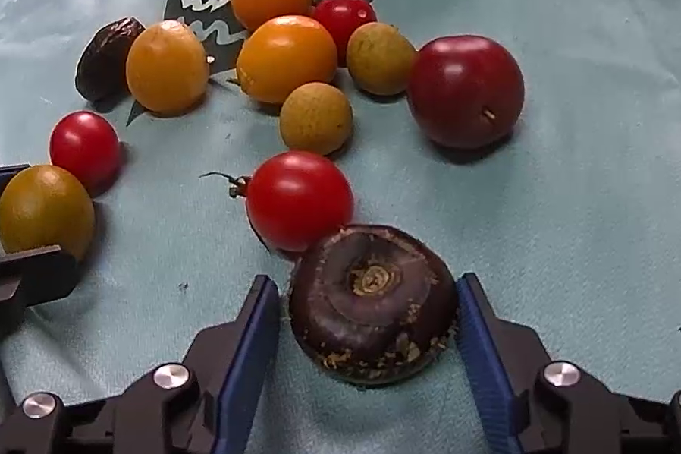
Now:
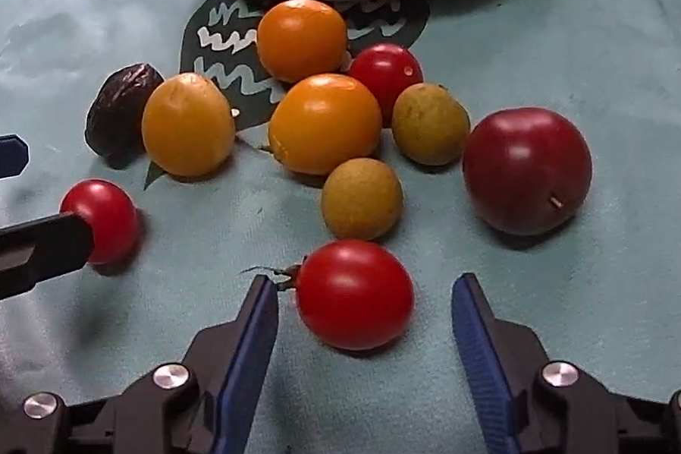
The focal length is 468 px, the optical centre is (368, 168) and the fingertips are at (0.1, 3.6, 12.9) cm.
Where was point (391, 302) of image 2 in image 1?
[332, 205]
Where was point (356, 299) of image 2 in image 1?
[299, 201]
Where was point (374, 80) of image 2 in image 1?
[332, 23]
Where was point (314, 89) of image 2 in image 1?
[277, 27]
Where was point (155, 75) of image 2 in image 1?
[139, 26]
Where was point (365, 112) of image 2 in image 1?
[322, 47]
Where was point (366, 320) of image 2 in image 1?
[307, 220]
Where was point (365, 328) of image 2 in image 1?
[306, 228]
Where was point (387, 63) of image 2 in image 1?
[344, 8]
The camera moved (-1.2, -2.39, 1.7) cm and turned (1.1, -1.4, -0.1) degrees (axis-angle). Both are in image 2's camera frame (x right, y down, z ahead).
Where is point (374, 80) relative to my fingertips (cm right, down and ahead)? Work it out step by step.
In image 1: (332, 23)
Lens distortion: too large to triangulate
Estimated depth ≈ 17.0 cm
Right of the camera = (x − centre x) × depth ÷ focal length = (374 − 368) × 17.0 ÷ 468 = 0.2 cm
Down from the camera = (y − centre y) × depth ÷ focal length = (80 − 168) × 17.0 ÷ 468 = -3.2 cm
Offset = (right, down, depth) − fingertips = (0.2, -3.2, 17.0) − (0.1, 3.6, 12.9) = (0.1, -6.8, 4.1) cm
Between the fingers? no
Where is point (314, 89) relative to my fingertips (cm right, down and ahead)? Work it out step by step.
In image 1: (277, 27)
Lens distortion: too large to triangulate
Estimated depth ≈ 15.5 cm
Right of the camera = (x − centre x) × depth ÷ focal length = (314 − 368) × 15.5 ÷ 468 = -1.8 cm
Down from the camera = (y − centre y) × depth ÷ focal length = (89 − 168) × 15.5 ÷ 468 = -2.6 cm
Offset = (right, down, depth) − fingertips = (-1.8, -2.6, 15.5) − (0.1, 3.6, 12.9) = (-1.9, -6.2, 2.6) cm
Between the fingers? no
